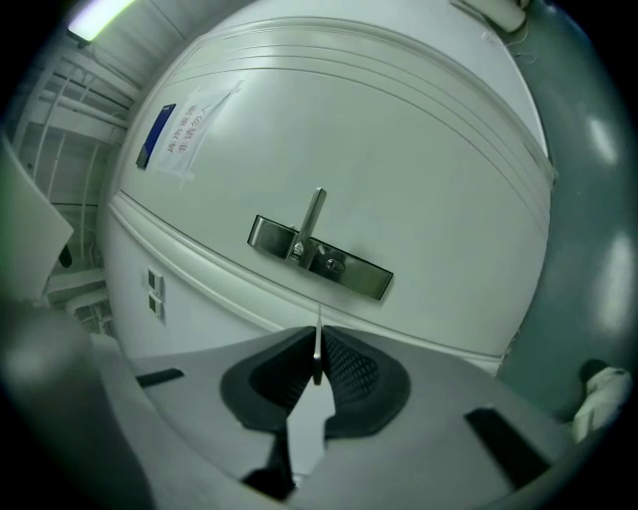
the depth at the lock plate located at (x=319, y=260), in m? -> 0.310m
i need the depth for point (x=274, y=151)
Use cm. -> 30.1cm
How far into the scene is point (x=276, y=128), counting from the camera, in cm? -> 29.4cm
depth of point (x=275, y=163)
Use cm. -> 30.4cm
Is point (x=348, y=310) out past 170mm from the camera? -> Yes
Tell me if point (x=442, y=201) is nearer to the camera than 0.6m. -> Yes
